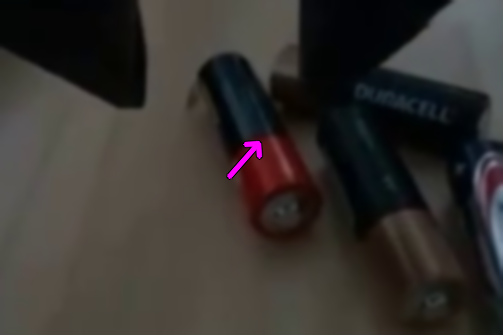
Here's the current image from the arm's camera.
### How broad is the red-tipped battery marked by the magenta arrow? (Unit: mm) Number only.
12

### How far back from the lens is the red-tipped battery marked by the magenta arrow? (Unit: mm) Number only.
135

